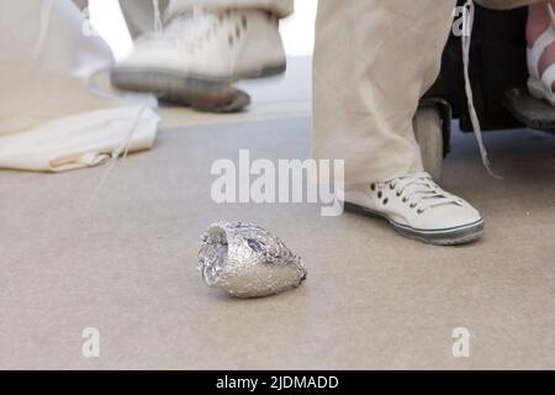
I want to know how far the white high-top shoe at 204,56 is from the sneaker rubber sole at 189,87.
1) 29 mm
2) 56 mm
2
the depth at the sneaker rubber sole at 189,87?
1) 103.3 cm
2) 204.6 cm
2
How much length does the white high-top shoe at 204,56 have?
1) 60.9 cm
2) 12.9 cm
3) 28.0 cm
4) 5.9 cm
3
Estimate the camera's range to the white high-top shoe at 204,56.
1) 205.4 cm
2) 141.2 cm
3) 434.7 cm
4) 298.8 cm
1
